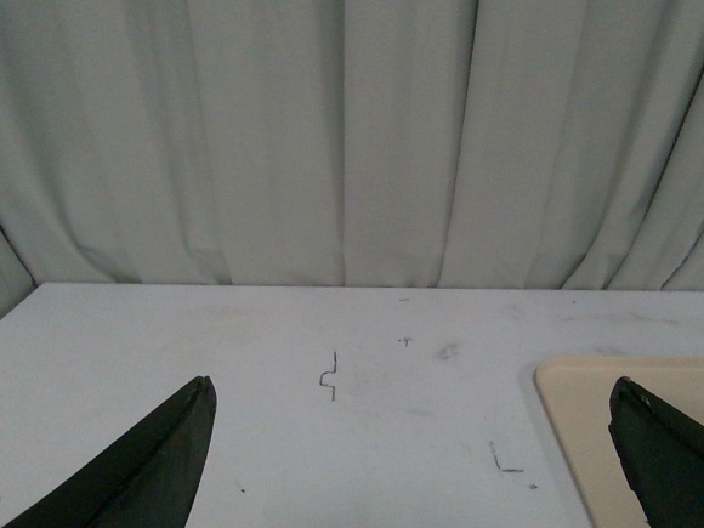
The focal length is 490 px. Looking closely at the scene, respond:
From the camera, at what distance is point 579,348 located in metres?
0.512

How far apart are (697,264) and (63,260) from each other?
777mm

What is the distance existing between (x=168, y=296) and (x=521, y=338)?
422mm

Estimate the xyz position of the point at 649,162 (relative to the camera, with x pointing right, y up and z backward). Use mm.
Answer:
(313, 107, -504)

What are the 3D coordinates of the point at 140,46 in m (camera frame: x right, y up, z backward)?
(-0.194, 0.199, -0.450)

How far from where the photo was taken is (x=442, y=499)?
35.9 cm

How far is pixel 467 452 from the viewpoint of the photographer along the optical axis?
397 millimetres

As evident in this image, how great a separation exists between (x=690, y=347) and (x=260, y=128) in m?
0.512

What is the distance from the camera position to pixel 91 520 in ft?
0.205

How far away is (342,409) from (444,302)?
0.211 m

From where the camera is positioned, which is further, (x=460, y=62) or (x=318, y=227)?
(x=318, y=227)

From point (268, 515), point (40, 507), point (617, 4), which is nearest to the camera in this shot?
point (40, 507)

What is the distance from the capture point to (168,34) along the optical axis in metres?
0.453

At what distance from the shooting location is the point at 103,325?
0.550 m

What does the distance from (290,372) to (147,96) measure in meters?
0.302

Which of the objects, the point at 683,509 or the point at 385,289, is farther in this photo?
the point at 385,289

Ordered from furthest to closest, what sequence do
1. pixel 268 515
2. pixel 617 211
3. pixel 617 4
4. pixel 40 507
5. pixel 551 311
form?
1. pixel 551 311
2. pixel 617 211
3. pixel 617 4
4. pixel 268 515
5. pixel 40 507

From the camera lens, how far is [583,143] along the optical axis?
50.2 cm

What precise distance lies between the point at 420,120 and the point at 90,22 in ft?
1.021

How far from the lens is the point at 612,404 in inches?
3.90

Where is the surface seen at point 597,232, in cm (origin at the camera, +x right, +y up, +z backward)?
(28.7, 3.7, -55.9)

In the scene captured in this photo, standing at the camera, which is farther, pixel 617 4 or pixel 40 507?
pixel 617 4

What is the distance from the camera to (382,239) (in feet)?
1.846
